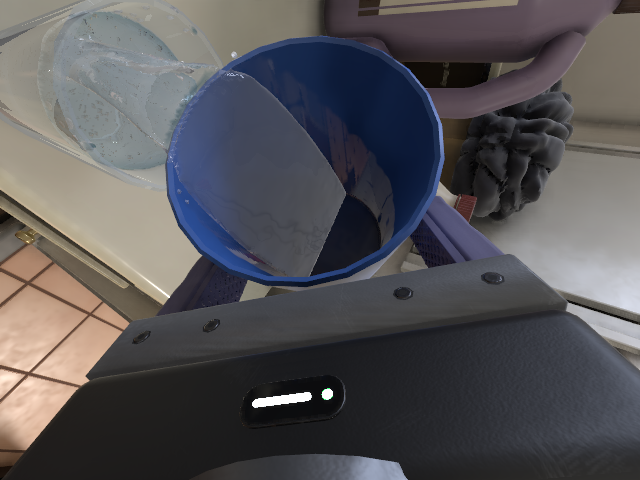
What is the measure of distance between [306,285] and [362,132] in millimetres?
100

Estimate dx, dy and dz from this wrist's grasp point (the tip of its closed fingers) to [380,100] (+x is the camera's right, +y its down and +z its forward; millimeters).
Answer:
(23, -43, -64)

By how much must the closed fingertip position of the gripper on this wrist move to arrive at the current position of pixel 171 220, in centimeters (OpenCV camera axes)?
(-14.6, -0.1, 8.2)

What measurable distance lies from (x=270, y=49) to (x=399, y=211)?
94 millimetres

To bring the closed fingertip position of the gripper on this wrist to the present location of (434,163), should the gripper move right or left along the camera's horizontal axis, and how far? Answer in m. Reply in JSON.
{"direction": "right", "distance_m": 0.034}

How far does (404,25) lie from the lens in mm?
315

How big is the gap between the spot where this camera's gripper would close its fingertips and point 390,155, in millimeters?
60

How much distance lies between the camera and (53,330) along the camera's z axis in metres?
0.87

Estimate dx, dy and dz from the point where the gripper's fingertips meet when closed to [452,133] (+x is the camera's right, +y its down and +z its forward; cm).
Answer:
(19.8, -14.4, 23.6)

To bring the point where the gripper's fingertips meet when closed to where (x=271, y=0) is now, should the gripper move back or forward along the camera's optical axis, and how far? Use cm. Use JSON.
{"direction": "forward", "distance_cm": 10.4}

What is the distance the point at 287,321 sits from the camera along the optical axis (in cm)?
6.8

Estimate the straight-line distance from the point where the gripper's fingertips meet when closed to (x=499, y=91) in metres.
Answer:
0.27

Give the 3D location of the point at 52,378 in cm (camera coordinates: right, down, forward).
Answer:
(-87.1, 45.1, 90.4)

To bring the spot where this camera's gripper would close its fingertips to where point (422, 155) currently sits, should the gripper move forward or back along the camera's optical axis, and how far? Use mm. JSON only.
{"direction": "back", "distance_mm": 79}

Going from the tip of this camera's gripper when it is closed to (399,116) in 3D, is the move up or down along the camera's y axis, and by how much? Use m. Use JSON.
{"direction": "up", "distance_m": 0.035}

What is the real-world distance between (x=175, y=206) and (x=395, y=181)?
107mm

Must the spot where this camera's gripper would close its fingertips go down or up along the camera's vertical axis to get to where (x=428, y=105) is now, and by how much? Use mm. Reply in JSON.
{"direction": "up", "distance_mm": 29}

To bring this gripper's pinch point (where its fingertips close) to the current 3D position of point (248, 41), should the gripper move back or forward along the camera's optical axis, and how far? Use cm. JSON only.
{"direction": "forward", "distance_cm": 9.6}

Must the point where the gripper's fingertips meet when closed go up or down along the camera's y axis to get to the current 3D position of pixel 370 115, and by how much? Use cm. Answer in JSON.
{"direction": "up", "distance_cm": 4.3}

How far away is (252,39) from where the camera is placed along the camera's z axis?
284mm
